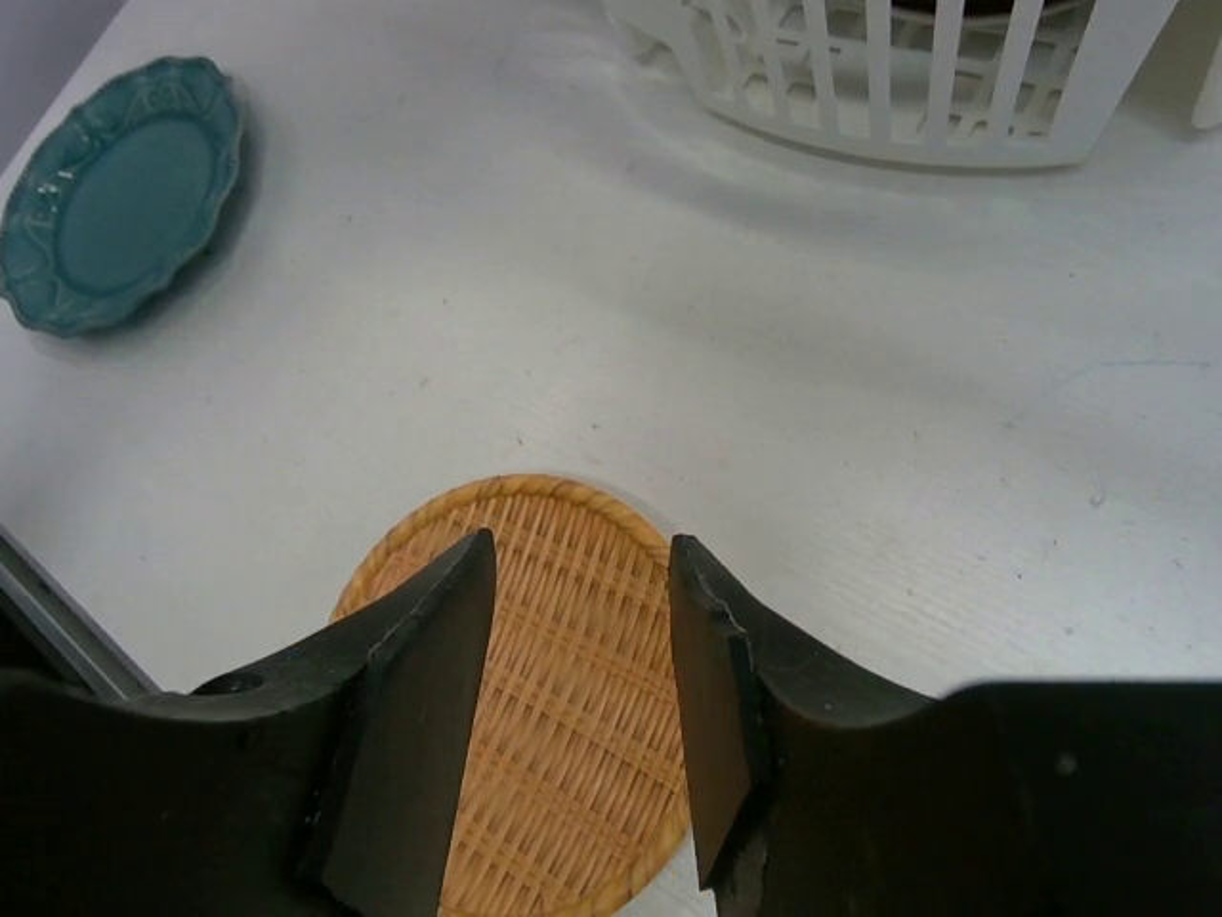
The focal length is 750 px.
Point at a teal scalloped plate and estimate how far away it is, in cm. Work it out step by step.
Position in the image: (117, 199)
Endpoints: (13, 310), (230, 81)
Size in the image = sqrt((230 - 13)**2 + (310 - 81)**2) = 315 px
Real size ~ 20.1 cm
Distance from the camera = focal length * real size / size in the image = 750 * 20.1 / 315 = 47.9 cm
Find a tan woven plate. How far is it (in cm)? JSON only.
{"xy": [575, 791], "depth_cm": 28.4}
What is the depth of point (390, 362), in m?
0.389
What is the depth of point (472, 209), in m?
0.401
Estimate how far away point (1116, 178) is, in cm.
29.6
